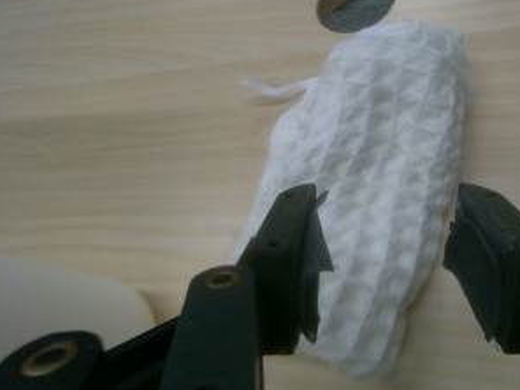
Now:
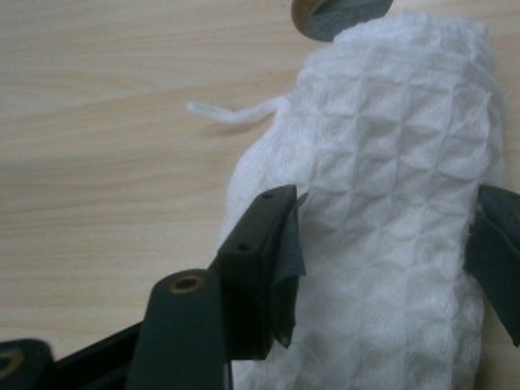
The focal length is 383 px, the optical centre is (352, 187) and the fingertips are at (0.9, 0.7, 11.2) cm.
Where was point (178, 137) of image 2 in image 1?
[228, 100]
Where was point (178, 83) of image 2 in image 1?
[228, 60]
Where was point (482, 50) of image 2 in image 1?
[455, 49]
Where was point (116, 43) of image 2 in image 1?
[179, 26]
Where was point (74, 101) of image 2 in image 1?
[145, 70]
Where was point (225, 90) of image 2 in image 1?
[264, 65]
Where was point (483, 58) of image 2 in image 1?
[455, 55]
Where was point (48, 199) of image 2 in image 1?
[125, 141]
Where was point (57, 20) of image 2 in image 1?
[130, 7]
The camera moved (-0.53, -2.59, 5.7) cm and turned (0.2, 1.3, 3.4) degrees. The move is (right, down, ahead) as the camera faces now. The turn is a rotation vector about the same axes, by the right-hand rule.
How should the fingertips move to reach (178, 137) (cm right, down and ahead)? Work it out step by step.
In image 1: (228, 100)
Lens distortion: small
Corrected for the turn = (228, 100) rotated by (-0.2, -1.3, -3.4) degrees = (213, 109)
Parallax in x = 213 - 178 = 35 px
Pixels from centre = 213 - 352 = -139 px
Depth = (focal length * move right - pixels from centre * move ahead) / parallax = (383 * (-0.53) - (-139) * 5.7) / 35 = (-202.99 - (-792.3)) / 35 = 589.31 / 35 = 16.8 cm
Right of the camera = (x - centre x) * depth / focal length = (178 - 352) * 16.8 / 383 = -7.6 cm
Down from the camera = (y - centre y) * depth / focal length = (137 - 187) * 16.8 / 383 = -2.2 cm
From the fingertips = (right, down, depth) - fingertips = (-7.6, -2.2, 16.8) - (0.9, 0.7, 11.2) = (-8.5, -2.9, 5.6) cm
Between the fingers? no
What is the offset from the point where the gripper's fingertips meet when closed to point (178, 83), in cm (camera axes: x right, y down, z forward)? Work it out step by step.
In image 1: (228, 60)
Lens distortion: small
Corrected for the turn = (228, 60) rotated by (-0.2, -1.3, -3.4) degrees = (211, 68)
Parallax in x = 211 - 178 = 33 px
Pixels from centre = 211 - 352 = -141 px
Depth = (focal length * move right - pixels from centre * move ahead) / parallax = (383 * (-0.53) - (-141) * 5.7) / 33 = (-202.99 - (-803.7)) / 33 = 600.71 / 33 = 18.2 cm
Right of the camera = (x - centre x) * depth / focal length = (178 - 352) * 18.2 / 383 = -8.3 cm
Down from the camera = (y - centre y) * depth / focal length = (83 - 187) * 18.2 / 383 = -4.9 cm
From the fingertips = (right, down, depth) - fingertips = (-8.3, -4.9, 18.2) - (0.9, 0.7, 11.2) = (-9.2, -5.6, 7.0) cm
Between the fingers? no
